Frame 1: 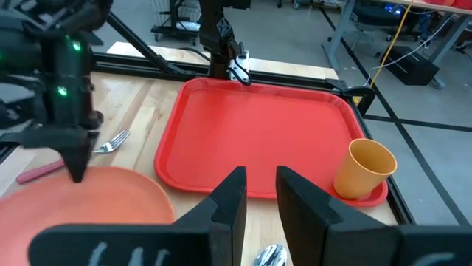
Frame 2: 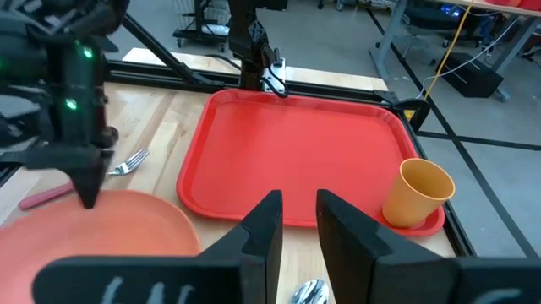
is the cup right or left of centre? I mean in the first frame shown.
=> Right.
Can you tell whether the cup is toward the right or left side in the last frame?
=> Right.
